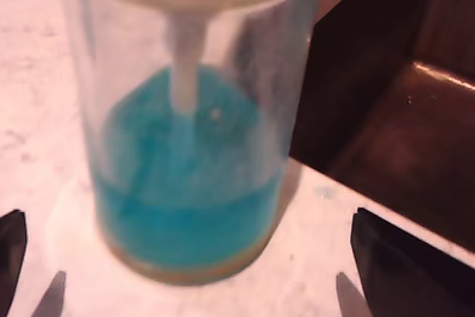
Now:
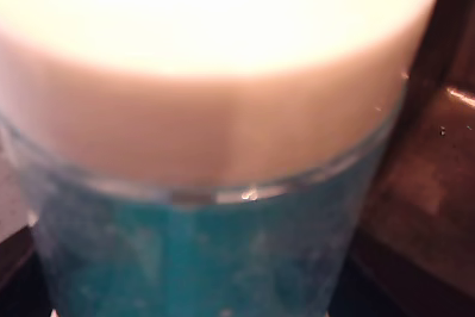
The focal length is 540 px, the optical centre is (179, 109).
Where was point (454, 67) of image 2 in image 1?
[419, 42]
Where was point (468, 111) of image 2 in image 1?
[433, 82]
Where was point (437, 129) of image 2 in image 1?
[404, 99]
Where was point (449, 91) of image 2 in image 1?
[415, 65]
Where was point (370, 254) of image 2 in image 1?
on the gripper
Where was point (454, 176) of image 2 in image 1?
[419, 140]
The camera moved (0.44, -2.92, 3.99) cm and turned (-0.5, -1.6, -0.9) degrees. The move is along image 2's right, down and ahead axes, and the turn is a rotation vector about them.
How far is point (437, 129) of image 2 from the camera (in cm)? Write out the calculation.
In image 1: (404, 99)
Lens distortion: small
With the camera's turn undone = (404, 99) rotated by (0.5, 1.6, 0.9) degrees = (422, 98)
Disparity in y = 98 - 129 = -31 px
Pixels from centre = 98 - 109 = -11 px
Depth = (focal length * move down - pixels from centre * move ahead) / disparity = (540 * (-2.92) - (-11) * 3.99) / (-31) = (-1576.8 - (-43.89)) / (-31) = -1532.91 / (-31) = 49.4 cm
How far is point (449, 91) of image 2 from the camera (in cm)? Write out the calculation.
In image 1: (415, 65)
Lens distortion: small
With the camera's turn undone = (415, 65) rotated by (0.5, 1.6, 0.9) degrees = (434, 64)
Disparity in y = 64 - 91 = -27 px
Pixels from centre = 64 - 109 = -45 px
Depth = (focal length * move down - pixels from centre * move ahead) / disparity = (540 * (-2.92) - (-45) * 3.99) / (-27) = (-1576.8 - (-179.55)) / (-27) = -1397.25 / (-27) = 51.8 cm
